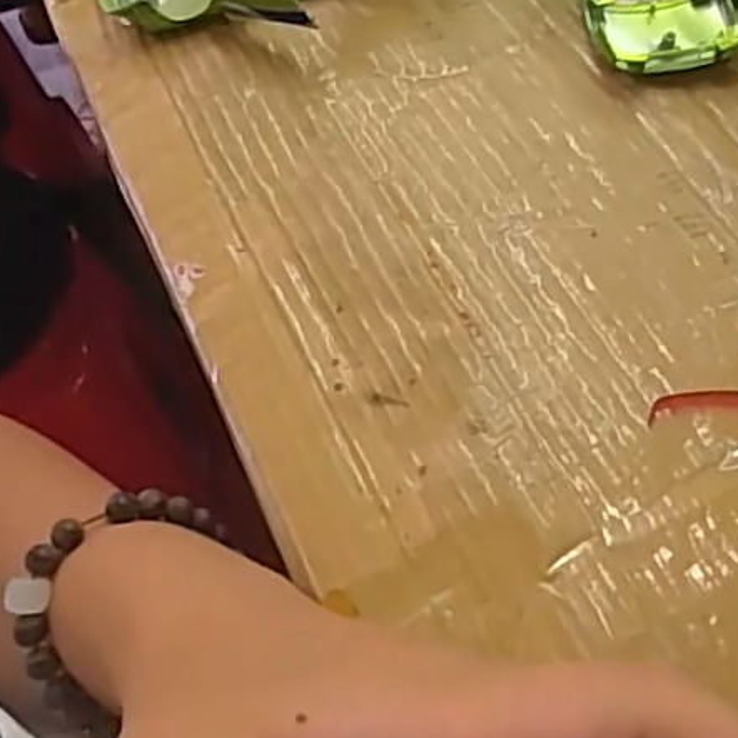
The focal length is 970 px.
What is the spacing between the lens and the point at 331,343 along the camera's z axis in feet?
0.949

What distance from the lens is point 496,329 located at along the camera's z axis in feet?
0.931

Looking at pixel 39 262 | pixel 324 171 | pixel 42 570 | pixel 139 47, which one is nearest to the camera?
pixel 42 570

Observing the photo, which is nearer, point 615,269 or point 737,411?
point 737,411

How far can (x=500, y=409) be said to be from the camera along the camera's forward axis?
10.63 inches

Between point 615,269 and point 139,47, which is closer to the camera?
point 615,269

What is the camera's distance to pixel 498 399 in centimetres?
27.2

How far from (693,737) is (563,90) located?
0.236 meters

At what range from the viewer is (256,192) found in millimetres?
323

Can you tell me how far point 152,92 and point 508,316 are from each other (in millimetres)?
162

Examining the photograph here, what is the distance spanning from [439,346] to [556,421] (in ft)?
0.135

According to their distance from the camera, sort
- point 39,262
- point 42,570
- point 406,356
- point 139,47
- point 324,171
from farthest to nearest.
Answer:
point 39,262 > point 139,47 > point 324,171 > point 406,356 > point 42,570

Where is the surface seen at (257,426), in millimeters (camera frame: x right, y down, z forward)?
(-31, 16, 280)

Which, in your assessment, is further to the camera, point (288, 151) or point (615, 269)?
point (288, 151)

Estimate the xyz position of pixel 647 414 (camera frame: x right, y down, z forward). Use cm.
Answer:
(7.7, 1.3, 26.4)

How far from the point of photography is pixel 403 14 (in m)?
0.354

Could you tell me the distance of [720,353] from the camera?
0.885ft

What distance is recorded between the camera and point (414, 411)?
0.275 metres

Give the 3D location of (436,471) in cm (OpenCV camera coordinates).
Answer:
(1.9, 2.7, 26.4)

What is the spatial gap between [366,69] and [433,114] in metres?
0.034

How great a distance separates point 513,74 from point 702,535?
0.175 metres

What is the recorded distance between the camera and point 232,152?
0.330 m

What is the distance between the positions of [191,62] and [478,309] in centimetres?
15.3
